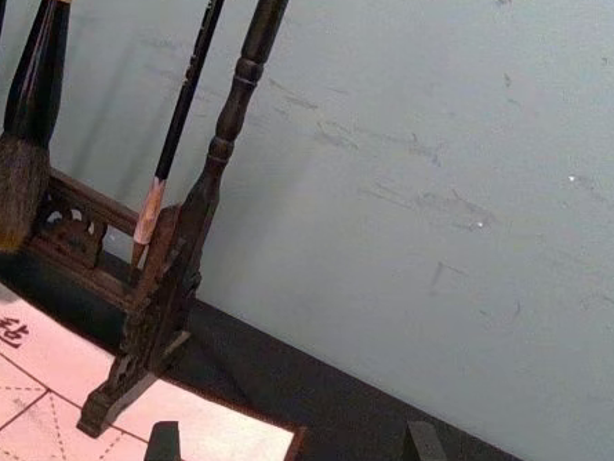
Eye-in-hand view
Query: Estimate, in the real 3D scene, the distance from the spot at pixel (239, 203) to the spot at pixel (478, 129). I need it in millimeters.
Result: 176
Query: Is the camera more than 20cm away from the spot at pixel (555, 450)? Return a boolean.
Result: true
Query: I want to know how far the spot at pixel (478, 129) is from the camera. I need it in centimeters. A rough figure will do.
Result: 37
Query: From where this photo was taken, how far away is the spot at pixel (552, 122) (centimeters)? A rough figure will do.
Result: 36
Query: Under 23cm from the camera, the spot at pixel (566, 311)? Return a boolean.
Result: false
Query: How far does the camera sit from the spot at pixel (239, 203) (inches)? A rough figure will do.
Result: 16
